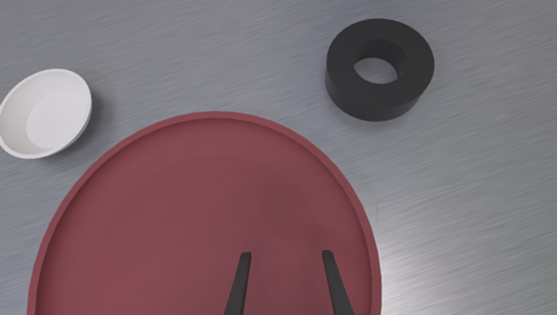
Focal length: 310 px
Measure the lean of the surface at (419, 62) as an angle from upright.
90 degrees
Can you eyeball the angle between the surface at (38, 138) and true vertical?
90 degrees
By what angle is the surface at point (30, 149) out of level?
49 degrees
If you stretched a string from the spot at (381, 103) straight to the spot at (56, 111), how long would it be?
21.8 centimeters
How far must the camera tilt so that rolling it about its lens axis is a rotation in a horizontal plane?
19 degrees
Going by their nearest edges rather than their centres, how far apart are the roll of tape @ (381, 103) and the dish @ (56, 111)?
15.4 centimeters
